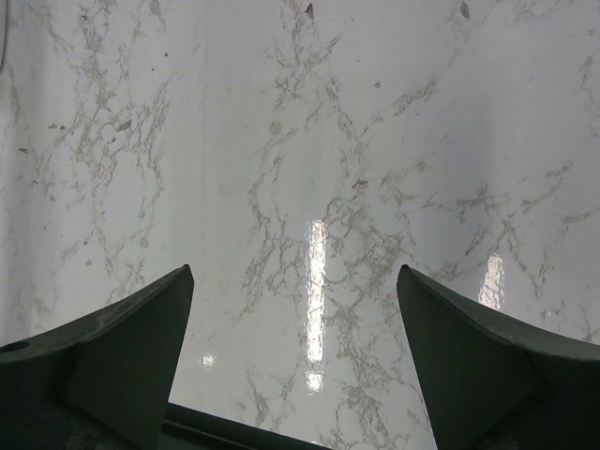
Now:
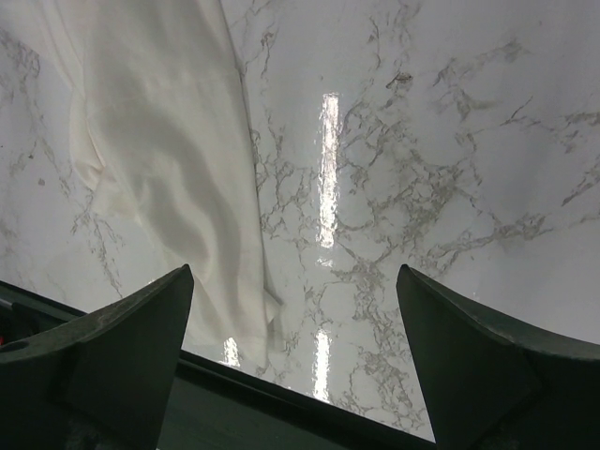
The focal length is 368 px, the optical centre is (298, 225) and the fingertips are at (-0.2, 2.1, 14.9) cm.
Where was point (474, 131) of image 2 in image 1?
[407, 212]
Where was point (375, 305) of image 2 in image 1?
[353, 342]
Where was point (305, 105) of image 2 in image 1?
[301, 200]
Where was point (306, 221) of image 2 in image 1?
[301, 280]
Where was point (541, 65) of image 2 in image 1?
[438, 174]
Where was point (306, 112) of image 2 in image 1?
[301, 205]
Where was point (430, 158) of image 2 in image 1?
[382, 230]
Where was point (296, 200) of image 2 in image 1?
[294, 264]
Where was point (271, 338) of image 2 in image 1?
[270, 385]
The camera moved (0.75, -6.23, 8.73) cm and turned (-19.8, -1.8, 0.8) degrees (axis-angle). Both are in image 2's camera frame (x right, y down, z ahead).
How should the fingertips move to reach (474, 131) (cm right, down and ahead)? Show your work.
Match in image 1: (407, 212)
Lens distortion: small
With the camera's turn undone = (407, 212) rotated by (19.8, 1.8, -0.8) degrees = (428, 75)
Parallax in y = 75 - 131 = -56 px
Pixels from centre = 75 - 225 = -150 px
Depth = (focal length × move down - pixels from centre × move ahead) / parallax = (368 × (-6.23) - (-150) × 8.73) / (-56) = (-2292.64 - (-1309.5)) / (-56) = -983.14 / (-56) = 17.6 cm
Right of the camera = (x - centre x) × depth / focal length = (474 - 298) × 17.6 / 368 = 8.4 cm
Down from the camera = (y - centre y) × depth / focal length = (131 - 225) × 17.6 / 368 = -4.5 cm
From the fingertips = (right, down, depth) - fingertips = (8.4, -4.5, 17.6) - (-0.2, 2.1, 14.9) = (8.6, -6.6, 2.7) cm
Would the fingertips close on that exact spot? no
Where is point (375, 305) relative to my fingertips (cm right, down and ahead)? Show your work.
Match in image 1: (353, 342)
Lens distortion: small
With the camera's turn undone = (353, 342) rotated by (19.8, 1.8, -0.8) degrees = (363, 211)
Parallax in y = 211 - 305 = -94 px
Pixels from centre = 211 - 225 = -14 px
Depth = (focal length × move down - pixels from centre × move ahead) / parallax = (368 × (-6.23) - (-14) × 8.73) / (-94) = (-2292.64 - (-122.22)) / (-94) = -2170.42 / (-94) = 23.1 cm
Right of the camera = (x - centre x) × depth / focal length = (375 - 298) × 23.1 / 368 = 4.8 cm
Down from the camera = (y - centre y) × depth / focal length = (305 - 225) × 23.1 / 368 = 5.0 cm
From the fingertips = (right, down, depth) - fingertips = (4.8, 5.0, 23.1) - (-0.2, 2.1, 14.9) = (5.0, 2.9, 8.2) cm
Would the fingertips close on that exact spot? no
